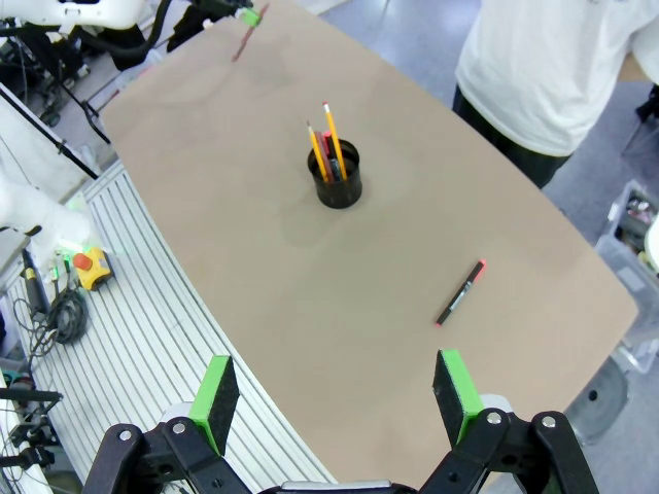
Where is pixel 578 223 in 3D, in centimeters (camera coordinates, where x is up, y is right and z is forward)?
(15.6, 117.0, 149.7)

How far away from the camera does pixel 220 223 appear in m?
0.675

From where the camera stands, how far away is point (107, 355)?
0.767m

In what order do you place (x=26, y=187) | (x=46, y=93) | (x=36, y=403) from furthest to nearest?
(x=46, y=93), (x=36, y=403), (x=26, y=187)

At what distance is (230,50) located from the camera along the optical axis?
82.2 cm

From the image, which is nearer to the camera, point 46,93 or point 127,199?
point 127,199

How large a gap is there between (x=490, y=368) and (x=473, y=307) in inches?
4.14

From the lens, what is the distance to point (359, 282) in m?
0.611

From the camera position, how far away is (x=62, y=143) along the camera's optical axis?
929 mm

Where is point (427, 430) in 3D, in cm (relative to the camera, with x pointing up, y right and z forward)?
(-27.1, 15.1, 52.6)

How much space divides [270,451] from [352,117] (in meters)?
0.683

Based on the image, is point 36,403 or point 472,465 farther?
point 36,403

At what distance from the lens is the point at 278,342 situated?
59.7 centimetres

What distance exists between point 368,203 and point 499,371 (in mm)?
363

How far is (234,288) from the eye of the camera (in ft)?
2.078

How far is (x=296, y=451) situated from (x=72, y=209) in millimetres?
815

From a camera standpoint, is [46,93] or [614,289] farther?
[46,93]

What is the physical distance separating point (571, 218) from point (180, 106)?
1671 millimetres

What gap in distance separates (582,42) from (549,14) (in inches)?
2.95

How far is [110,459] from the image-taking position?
0.257 feet

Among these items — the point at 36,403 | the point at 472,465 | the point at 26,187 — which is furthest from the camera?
the point at 36,403

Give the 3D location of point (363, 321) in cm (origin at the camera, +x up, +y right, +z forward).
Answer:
(-10.4, 5.3, 59.1)

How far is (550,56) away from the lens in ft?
1.745
